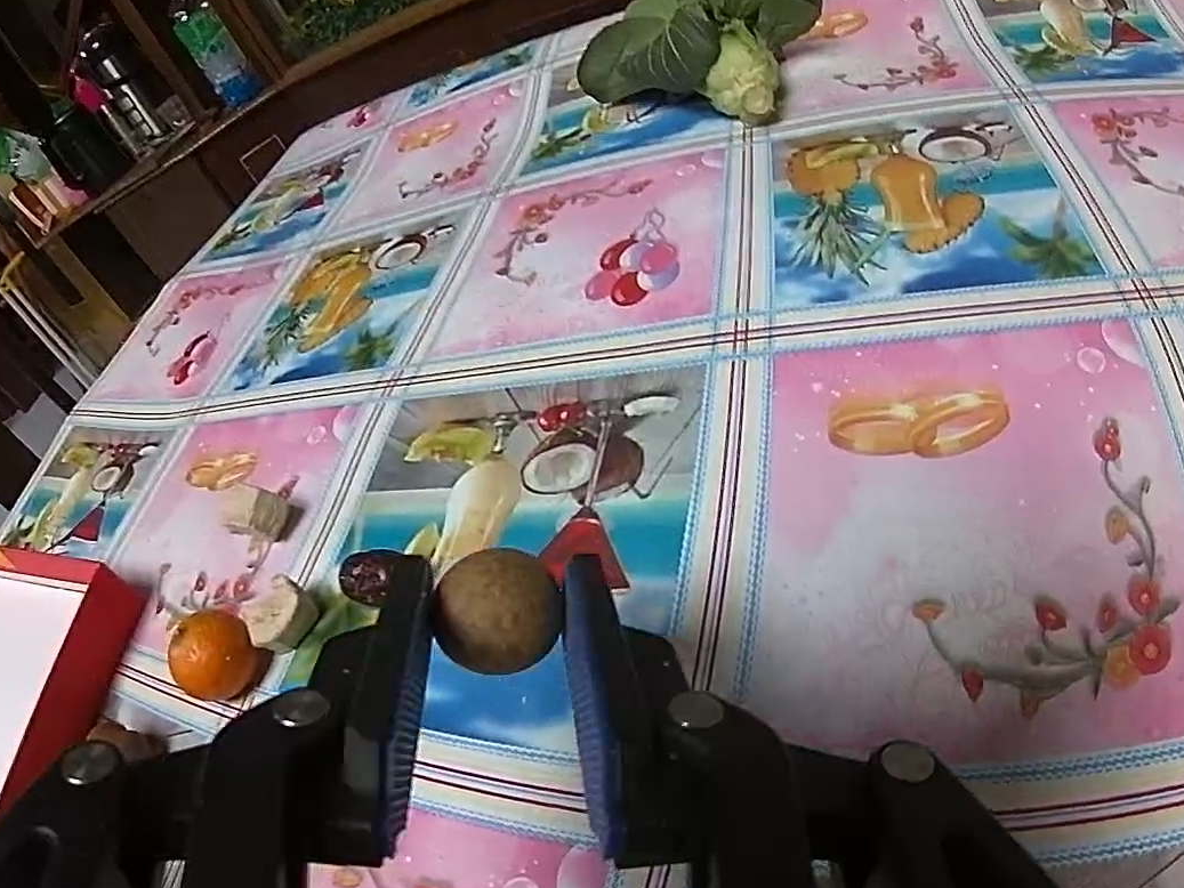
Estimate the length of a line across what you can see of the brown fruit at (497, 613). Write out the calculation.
True span ≈ 2.2 cm
Edges: (497, 548), (497, 673)
Span in pixels = 673 − 548 = 125 px
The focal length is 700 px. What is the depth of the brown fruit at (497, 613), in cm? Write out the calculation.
Depth = focal length × true span ÷ span in pixels = 700 × 2.2 ÷ 125 = 12.3 cm
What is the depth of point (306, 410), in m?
0.315
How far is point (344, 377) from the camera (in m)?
0.319
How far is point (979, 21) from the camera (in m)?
0.284
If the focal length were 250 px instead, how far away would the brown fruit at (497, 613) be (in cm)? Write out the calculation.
Depth = focal length × true span ÷ span in pixels = 250 × 2.2 ÷ 125 = 4.4 cm
